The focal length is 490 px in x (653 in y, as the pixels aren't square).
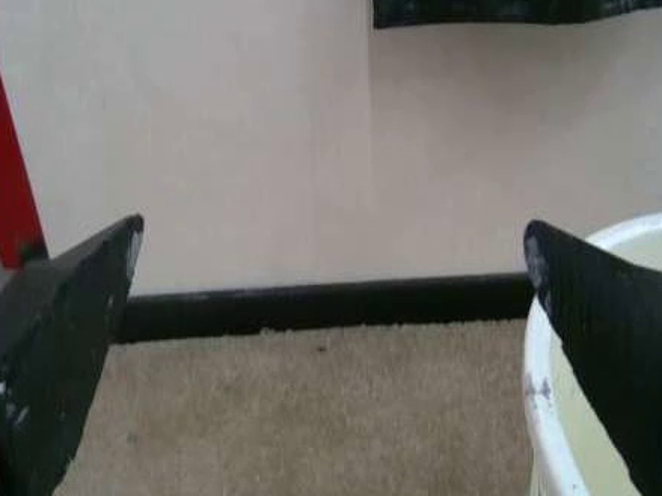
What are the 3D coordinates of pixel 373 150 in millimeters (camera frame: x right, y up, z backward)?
(46, 82, -549)

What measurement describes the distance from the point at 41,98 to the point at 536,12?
0.49m

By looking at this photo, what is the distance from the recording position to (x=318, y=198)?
56.8 centimetres

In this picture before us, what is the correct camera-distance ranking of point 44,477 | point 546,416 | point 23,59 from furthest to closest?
point 23,59 > point 546,416 > point 44,477

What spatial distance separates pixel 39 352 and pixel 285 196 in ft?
1.60

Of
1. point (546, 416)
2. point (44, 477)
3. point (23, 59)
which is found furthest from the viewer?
point (23, 59)

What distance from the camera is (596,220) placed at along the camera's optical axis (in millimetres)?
602

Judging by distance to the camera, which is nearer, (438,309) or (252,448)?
(252,448)

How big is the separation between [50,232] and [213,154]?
21.8cm

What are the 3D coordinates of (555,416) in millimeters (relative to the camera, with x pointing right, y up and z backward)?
(92, -52, -209)

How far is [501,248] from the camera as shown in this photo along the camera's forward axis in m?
0.61

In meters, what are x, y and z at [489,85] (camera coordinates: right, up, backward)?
(0.166, 0.129, -0.528)

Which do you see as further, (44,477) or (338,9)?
(338,9)

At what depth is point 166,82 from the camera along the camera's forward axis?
0.50 metres

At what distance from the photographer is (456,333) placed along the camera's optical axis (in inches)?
24.88

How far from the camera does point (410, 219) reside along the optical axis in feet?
1.93

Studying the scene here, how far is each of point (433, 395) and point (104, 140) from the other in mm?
429

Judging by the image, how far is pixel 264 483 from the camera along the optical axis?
1.636 feet

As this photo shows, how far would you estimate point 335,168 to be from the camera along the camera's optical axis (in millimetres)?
554

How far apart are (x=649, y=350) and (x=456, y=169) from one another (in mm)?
486

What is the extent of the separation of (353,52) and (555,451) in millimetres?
377

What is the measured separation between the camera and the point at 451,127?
54.4cm

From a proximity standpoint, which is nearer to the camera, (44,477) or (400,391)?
(44,477)
